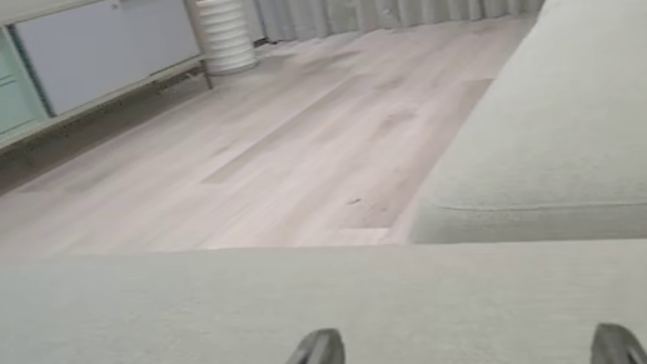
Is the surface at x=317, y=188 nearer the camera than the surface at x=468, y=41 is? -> Yes.
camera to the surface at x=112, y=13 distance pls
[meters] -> Approx. 2.76m.
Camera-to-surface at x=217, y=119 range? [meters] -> Approx. 2.69m.
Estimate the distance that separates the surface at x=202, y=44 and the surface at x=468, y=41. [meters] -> Approx. 1.27m.
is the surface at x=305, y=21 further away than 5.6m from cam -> No.
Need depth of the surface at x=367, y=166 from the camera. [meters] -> Approx. 1.75m.
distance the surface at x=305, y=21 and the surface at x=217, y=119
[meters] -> Approx. 1.72m.
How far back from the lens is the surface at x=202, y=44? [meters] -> Approx. 3.27m.
